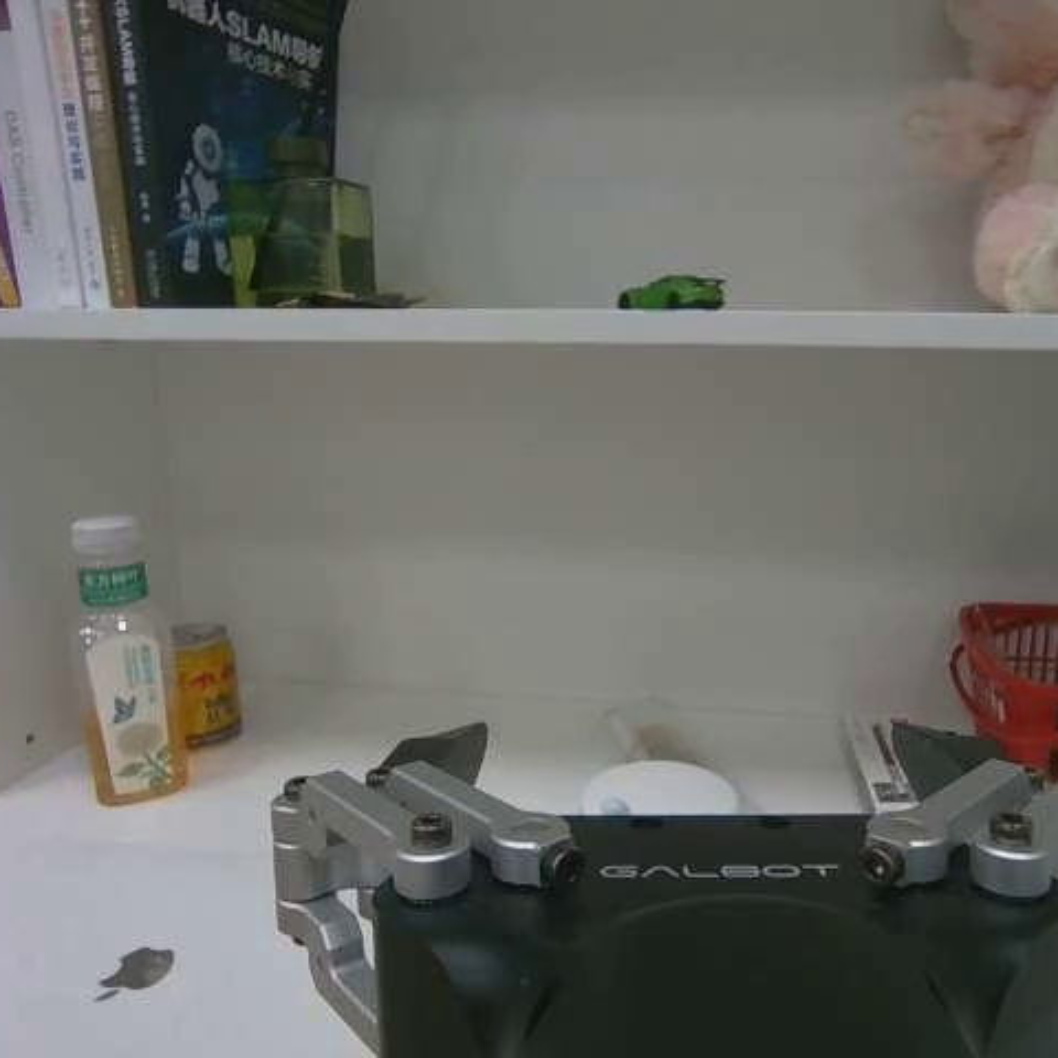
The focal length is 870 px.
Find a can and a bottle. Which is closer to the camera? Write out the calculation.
Can: pixel (210, 704), depth: about 69.1 cm
Bottle: pixel (122, 638), depth: about 59.4 cm
Depths: 59.4 < 69.1
Closer to the camera: bottle
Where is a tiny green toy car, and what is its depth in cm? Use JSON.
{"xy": [675, 292], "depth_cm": 56.8}
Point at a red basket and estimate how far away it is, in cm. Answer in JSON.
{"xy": [1023, 651], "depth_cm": 72.1}
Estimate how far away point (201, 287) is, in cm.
58.9
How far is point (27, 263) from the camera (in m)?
0.576
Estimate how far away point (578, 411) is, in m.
0.732
